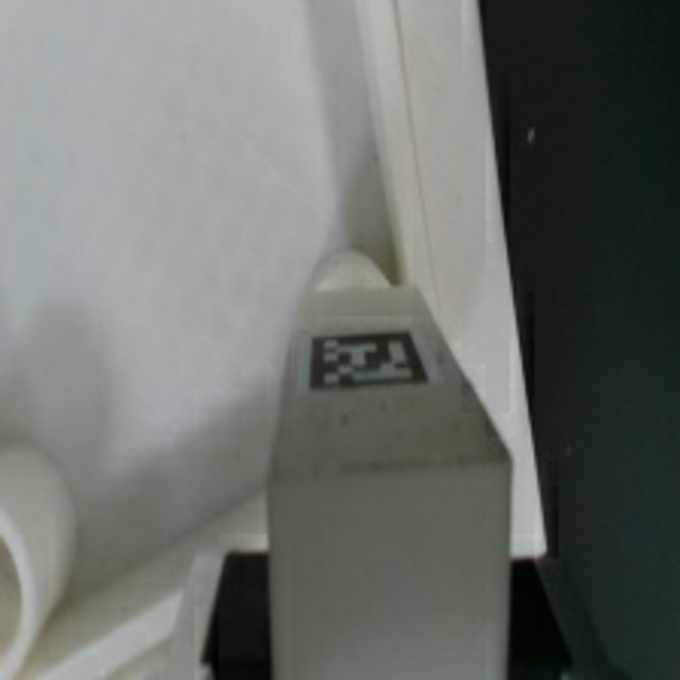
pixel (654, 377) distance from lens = 17.0 centimeters.
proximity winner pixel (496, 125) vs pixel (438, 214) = Pixel (438, 214).
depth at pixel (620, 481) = 17.4 centimeters.
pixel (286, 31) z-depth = 15.0 centimeters.
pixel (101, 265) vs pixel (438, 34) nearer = Pixel (438, 34).
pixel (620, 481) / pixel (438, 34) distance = 11.5 centimeters.
